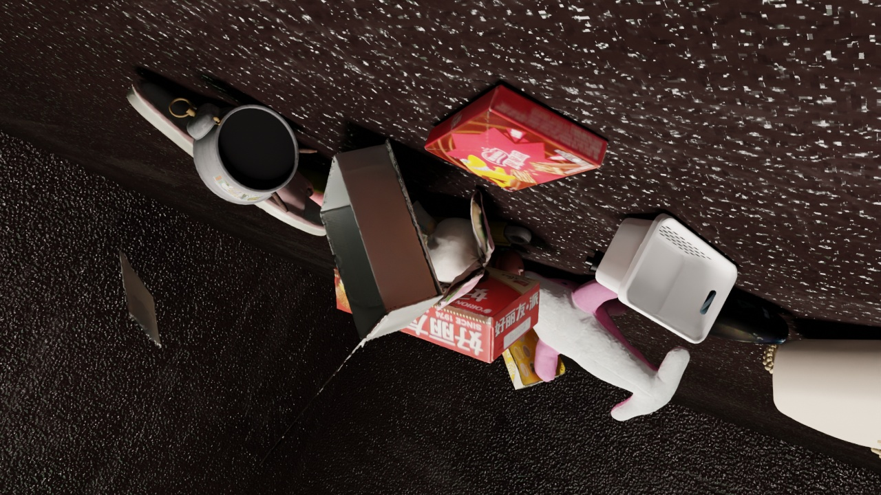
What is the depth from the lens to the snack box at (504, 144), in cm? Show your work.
Opposite edges: (467, 104), (596, 168)
True size across the line of sight: about 10.8 cm
Apparent size = sqrt((596 - 467)^2 + (168 - 104)^2) = 144 px
Focal length: about 630 px
Distance from the camera = focal length * true size / apparent size = 630 * 10.8 / 144 = 47.2 cm
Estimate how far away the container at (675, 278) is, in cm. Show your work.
Opposite edges: (612, 239), (723, 304)
True size across the line of sight: about 11.5 cm
Apparent size = sqrt((723 - 612)^2 + (304 - 239)^2) = 129 px
Distance from the camera = focal length * true size / apparent size = 630 * 11.5 / 129 = 56.2 cm
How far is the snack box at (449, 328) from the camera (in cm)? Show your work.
Opposite edges: (337, 307), (538, 307)
True size across the line of sight: about 24.5 cm
Apparent size = 538 - 337 = 201 px
Distance from the camera = focal length * true size / apparent size = 630 * 24.5 / 201 = 76.8 cm
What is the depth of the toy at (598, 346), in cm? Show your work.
Opposite edges: (525, 273), (689, 362)
True size across the line of sight: about 26.3 cm
Apparent size = sqrt((689 - 525)^2 + (362 - 273)^2) = 187 px
Distance from the camera = focal length * true size / apparent size = 630 * 26.3 / 187 = 88.6 cm
